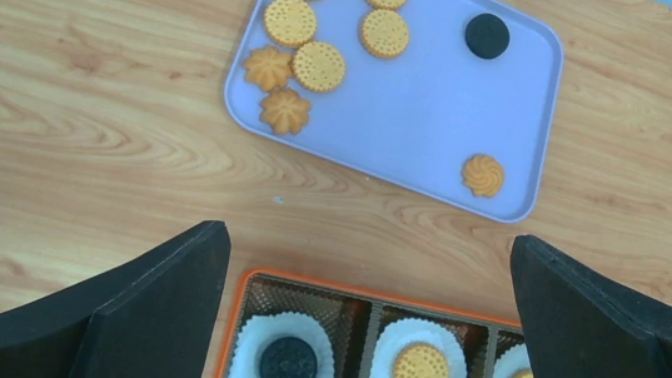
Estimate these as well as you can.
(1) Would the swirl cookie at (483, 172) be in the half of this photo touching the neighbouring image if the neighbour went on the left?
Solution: No
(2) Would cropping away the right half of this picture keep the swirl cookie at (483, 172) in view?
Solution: No
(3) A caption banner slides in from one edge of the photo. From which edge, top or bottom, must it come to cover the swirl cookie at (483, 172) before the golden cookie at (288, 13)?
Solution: Bottom
